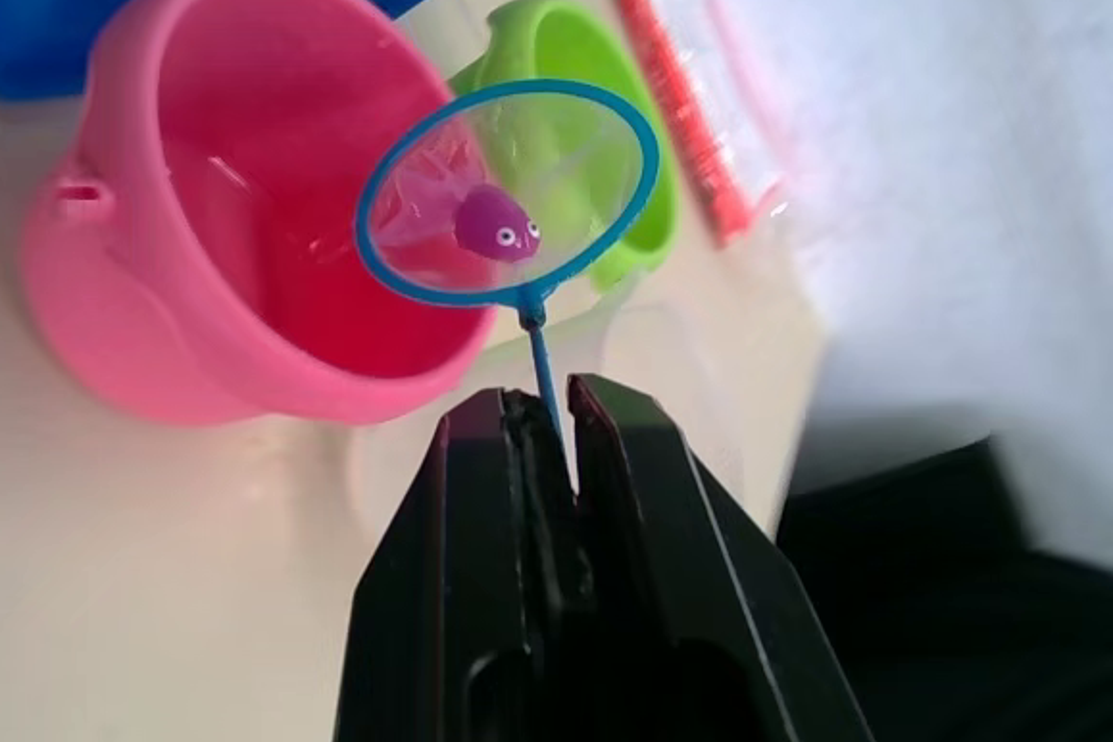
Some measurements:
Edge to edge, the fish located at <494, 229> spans 2 cm.
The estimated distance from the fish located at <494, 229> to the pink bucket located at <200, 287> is 7 cm.
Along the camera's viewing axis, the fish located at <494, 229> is 18 cm out.
